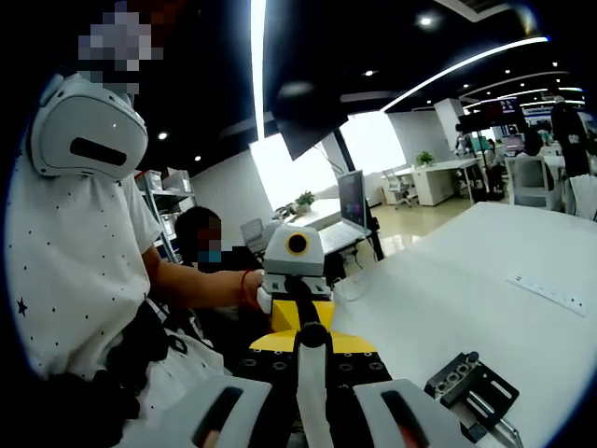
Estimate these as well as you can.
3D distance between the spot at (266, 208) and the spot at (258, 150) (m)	1.38
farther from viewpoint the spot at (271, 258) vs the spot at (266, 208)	spot at (266, 208)
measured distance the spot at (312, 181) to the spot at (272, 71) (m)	2.73
